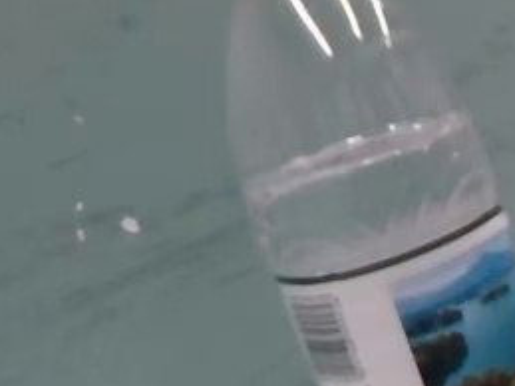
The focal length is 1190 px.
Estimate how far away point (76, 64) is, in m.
0.58
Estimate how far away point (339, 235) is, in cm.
30.4
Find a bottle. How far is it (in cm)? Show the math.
Location: (378, 217)
Edge pixels: (289, 311), (507, 226)
Apparent span = √((507 − 289)² + (311 − 226)²) = 234 px
True span ≈ 6.0 cm
Distance from the camera = focal length × true span / apparent span = 1190 × 6.0 / 234 = 30.5 cm
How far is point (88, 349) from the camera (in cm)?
59.9
